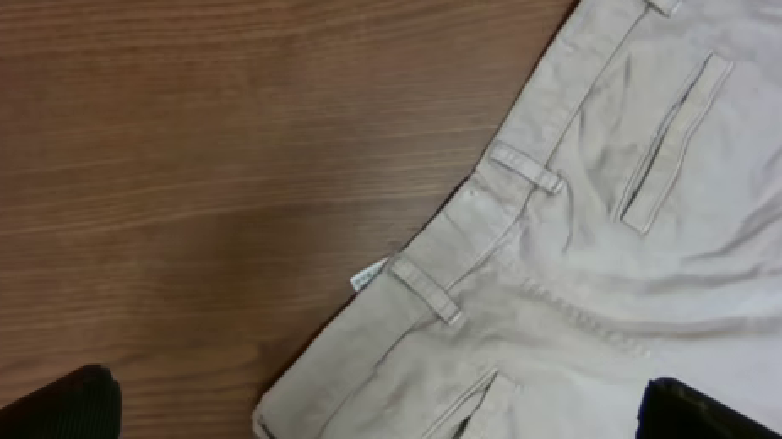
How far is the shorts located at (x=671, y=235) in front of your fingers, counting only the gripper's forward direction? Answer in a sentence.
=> Counting only the direction the gripper points, the shorts located at (x=671, y=235) are ahead of the jaw tips by 252 millimeters.
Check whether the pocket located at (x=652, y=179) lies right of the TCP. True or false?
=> True
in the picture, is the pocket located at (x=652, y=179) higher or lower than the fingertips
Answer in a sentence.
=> In the picture, the pocket located at (x=652, y=179) appears higher than the fingertips.
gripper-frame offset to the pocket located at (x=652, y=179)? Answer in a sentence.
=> The fingertips will meet the pocket located at (x=652, y=179) after a gripper-frame move of 186 millimeters to the right, 78 millimeters down and 273 millimeters forward.
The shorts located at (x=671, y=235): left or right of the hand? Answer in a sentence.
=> Relative to my fingers, the shorts located at (x=671, y=235) are on my right.
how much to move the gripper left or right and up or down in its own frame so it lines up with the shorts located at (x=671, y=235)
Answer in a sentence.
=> The in-plane displacement from the gripper axis to the shorts located at (x=671, y=235) amounts to 196 millimeters to the right and 109 millimeters down.
